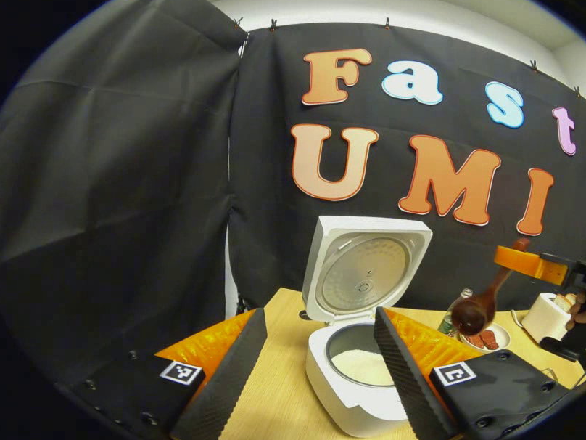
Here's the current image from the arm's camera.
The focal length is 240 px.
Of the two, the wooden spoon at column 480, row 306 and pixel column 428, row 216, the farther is pixel column 428, row 216.
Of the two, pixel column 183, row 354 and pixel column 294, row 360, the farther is pixel column 294, row 360.
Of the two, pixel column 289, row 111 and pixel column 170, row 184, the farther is pixel column 289, row 111.
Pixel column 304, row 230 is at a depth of 87 centimetres.
